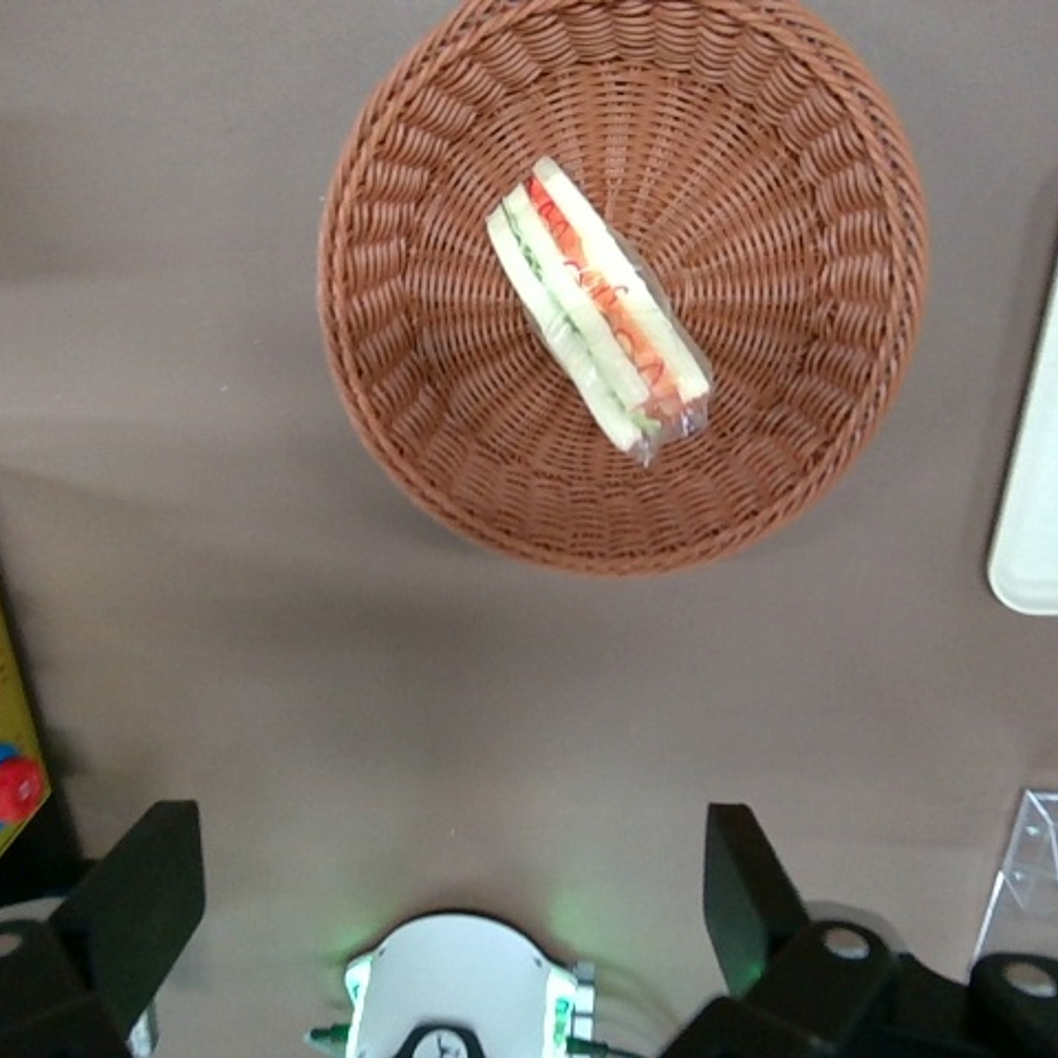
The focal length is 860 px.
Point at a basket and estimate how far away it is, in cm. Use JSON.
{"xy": [433, 422], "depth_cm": 48.1}
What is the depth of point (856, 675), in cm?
55.8
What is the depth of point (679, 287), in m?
0.449
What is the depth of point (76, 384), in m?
0.510
